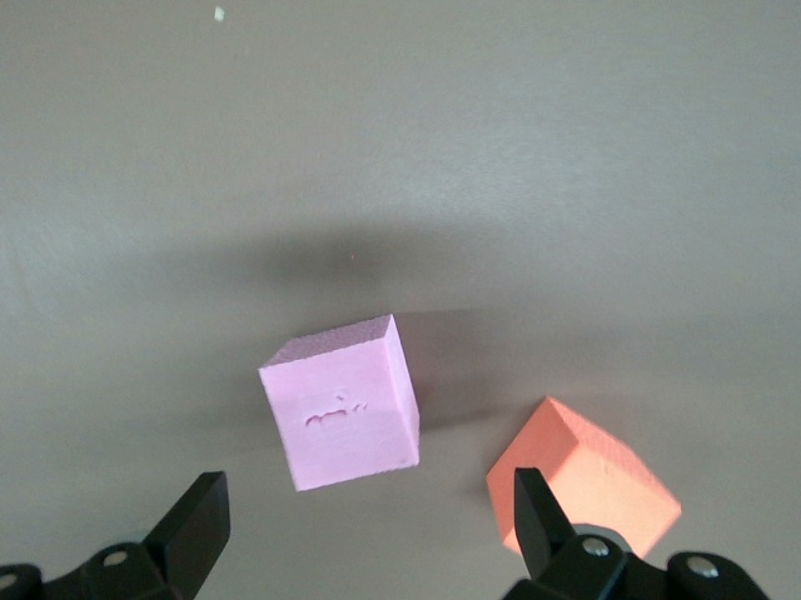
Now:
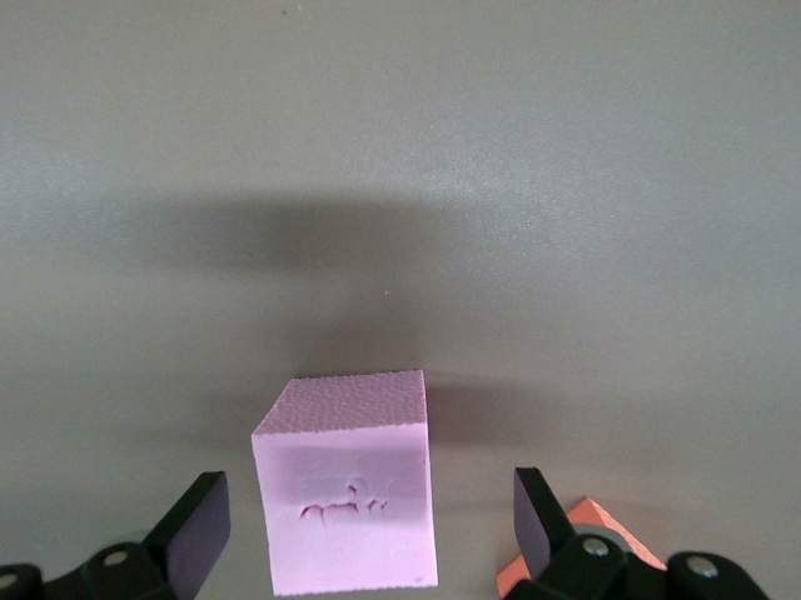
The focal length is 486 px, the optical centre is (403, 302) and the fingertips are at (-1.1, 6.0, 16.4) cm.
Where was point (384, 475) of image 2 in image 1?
[361, 383]
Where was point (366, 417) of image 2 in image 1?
[342, 344]
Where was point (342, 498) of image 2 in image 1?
[333, 406]
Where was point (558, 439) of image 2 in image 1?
[514, 350]
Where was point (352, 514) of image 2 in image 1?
[343, 418]
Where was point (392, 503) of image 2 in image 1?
[371, 403]
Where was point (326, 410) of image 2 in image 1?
[314, 348]
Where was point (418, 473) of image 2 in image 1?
[385, 377]
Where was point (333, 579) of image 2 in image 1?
[339, 471]
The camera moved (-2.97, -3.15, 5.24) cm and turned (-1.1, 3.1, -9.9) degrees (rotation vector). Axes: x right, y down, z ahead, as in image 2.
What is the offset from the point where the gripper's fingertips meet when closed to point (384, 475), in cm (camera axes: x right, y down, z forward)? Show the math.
In image 1: (361, 383)
Lens distortion: small
Without the rotation = (361, 383) rotated by (1.1, -3.1, 9.9) degrees = (322, 363)
Parallax in y = 363 - 475 = -112 px
Pixels from centre = 363 - 302 = 61 px
Depth = (focal length * move down - pixels from centre * move ahead) / parallax = (486 * (-3.15) - 61 * 5.24) / (-112) = (-1530.9 - 319.64) / (-112) = -1850.54 / (-112) = 16.5 cm
Right of the camera = (x - centre x) * depth / focal length = (384 - 403) * 16.5 / 486 = -0.6 cm
Down from the camera = (y - centre y) * depth / focal length = (475 - 302) * 16.5 / 486 = 5.9 cm
Offset = (right, down, depth) - fingertips = (-0.6, 5.9, 16.5) - (-1.1, 6.0, 16.4) = (0.5, -0.1, 0.1) cm
Between the fingers? yes
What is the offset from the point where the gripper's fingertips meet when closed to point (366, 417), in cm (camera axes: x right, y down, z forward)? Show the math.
In image 1: (342, 344)
Lens distortion: small
Without the rotation = (342, 344) rotated by (1.1, -3.1, 9.9) degrees = (310, 322)
Parallax in y = 322 - 417 = -95 px
Pixels from centre = 322 - 302 = 20 px
Depth = (focal length * move down - pixels from centre * move ahead) / parallax = (486 * (-3.15) - 20 * 5.24) / (-95) = (-1530.9 - 104.8) / (-95) = -1635.7 / (-95) = 17.2 cm
Right of the camera = (x - centre x) * depth / focal length = (366 - 403) * 17.2 / 486 = -1.3 cm
Down from the camera = (y - centre y) * depth / focal length = (417 - 302) * 17.2 / 486 = 4.1 cm
Offset = (right, down, depth) - fingertips = (-1.3, 4.1, 17.2) - (-1.1, 6.0, 16.4) = (-0.2, -1.9, 0.8) cm
Between the fingers? maybe
